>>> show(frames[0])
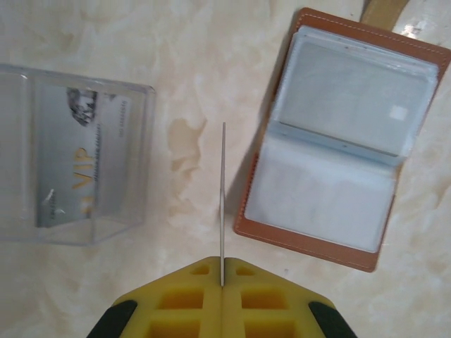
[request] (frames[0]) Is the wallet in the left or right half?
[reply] Right
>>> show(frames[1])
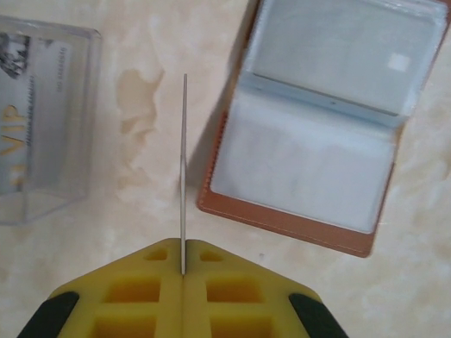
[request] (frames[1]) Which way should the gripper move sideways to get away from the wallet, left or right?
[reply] Left
